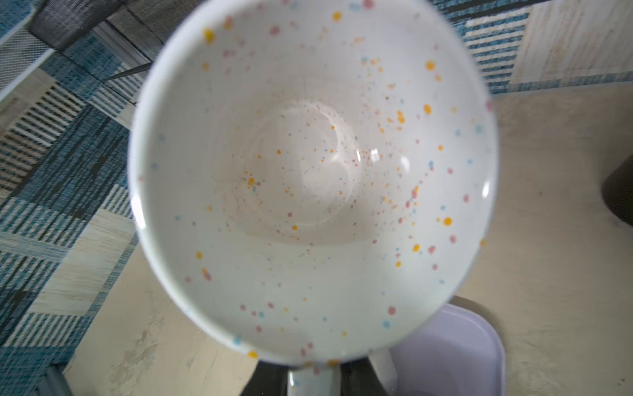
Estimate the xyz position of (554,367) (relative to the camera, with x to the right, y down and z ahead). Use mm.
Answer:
(235, 156, 215)

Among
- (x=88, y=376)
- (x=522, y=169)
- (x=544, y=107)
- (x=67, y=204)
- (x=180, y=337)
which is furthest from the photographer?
(x=67, y=204)

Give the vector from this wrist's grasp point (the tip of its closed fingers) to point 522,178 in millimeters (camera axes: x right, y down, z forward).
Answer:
(280, -72, 201)

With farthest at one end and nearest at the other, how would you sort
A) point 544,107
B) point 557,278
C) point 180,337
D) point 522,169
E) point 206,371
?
point 180,337 > point 206,371 > point 544,107 > point 522,169 > point 557,278

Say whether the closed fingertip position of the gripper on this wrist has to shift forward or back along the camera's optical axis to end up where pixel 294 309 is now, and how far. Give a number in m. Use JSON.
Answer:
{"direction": "back", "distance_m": 0.022}

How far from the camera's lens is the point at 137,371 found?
16.96 inches

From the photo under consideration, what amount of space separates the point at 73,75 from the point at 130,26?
0.184 m

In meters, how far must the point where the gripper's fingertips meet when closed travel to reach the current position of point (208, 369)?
0.391

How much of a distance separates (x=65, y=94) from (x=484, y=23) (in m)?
0.866

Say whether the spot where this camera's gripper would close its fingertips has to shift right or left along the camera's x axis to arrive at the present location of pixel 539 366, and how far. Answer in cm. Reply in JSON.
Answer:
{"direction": "right", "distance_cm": 22.6}

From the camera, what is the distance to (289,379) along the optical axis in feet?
0.197

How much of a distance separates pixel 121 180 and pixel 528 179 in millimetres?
902

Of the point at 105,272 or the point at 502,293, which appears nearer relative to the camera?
the point at 502,293

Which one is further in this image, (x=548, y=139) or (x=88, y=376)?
(x=88, y=376)

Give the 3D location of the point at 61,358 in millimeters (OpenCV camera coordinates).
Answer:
(-646, 392, 571)

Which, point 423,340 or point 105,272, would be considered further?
point 105,272

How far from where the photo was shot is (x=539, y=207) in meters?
0.275

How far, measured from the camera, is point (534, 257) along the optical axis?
0.841 feet

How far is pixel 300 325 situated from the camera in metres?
0.067

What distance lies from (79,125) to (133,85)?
17.1 centimetres

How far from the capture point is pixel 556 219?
0.263 metres

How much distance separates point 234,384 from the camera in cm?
33.9

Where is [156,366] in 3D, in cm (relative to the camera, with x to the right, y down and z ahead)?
(-29.3, 30.0, 41.7)

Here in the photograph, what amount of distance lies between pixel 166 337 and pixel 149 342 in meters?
0.048

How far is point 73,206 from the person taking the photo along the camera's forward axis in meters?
0.562

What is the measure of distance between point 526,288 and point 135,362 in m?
0.659

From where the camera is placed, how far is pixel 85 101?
1.853ft
